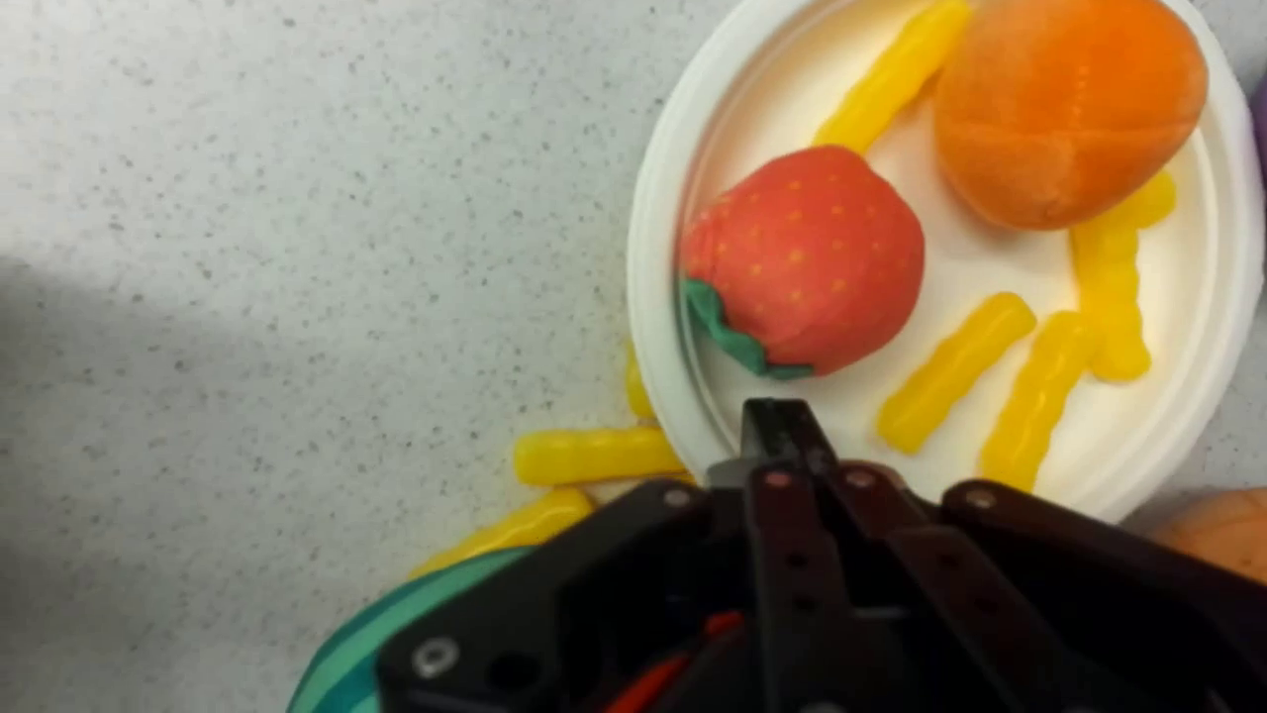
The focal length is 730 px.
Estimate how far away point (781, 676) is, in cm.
7.5
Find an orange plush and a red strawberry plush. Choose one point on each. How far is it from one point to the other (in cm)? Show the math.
Orange plush: pixel (1070, 109), depth ≈ 15.2 cm
Red strawberry plush: pixel (808, 258), depth ≈ 15.2 cm
Gap across the image ≈ 6.3 cm
Depth gap = 15.2 - 15.2 = 0.0 cm
Total distance = sqrt(gap across the image^2 + depth gap^2) = sqrt(6.3^2 + 0.0^2) = 6.3 cm
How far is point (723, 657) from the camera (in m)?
0.089
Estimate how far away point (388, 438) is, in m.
0.191
